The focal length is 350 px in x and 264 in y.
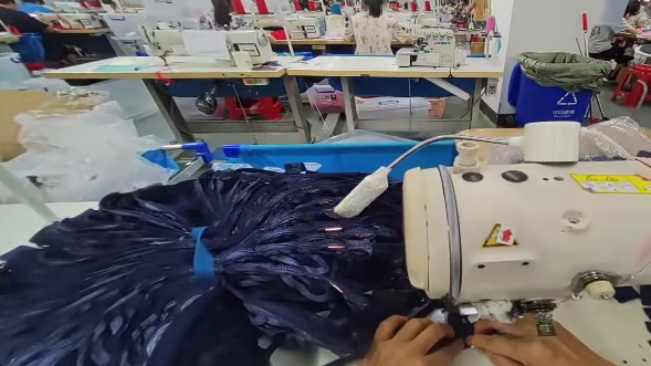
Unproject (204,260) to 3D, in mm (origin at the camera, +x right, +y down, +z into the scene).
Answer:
(-111, 101, 399)

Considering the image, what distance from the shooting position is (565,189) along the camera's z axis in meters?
0.189

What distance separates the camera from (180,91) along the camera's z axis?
2322 millimetres

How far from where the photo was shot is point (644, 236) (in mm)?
161

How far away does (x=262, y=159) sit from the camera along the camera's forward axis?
0.940 metres

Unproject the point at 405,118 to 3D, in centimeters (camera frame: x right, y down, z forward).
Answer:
(54.3, -59.0, 237.5)

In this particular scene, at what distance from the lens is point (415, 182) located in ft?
0.710

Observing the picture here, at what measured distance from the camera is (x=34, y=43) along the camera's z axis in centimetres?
502.4

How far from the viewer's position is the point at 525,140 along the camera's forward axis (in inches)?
9.40

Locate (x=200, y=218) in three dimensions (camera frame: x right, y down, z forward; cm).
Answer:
(-14.6, 5.8, 51.0)

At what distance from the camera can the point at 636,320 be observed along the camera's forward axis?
0.298 m

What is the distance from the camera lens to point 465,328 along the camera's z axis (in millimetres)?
333
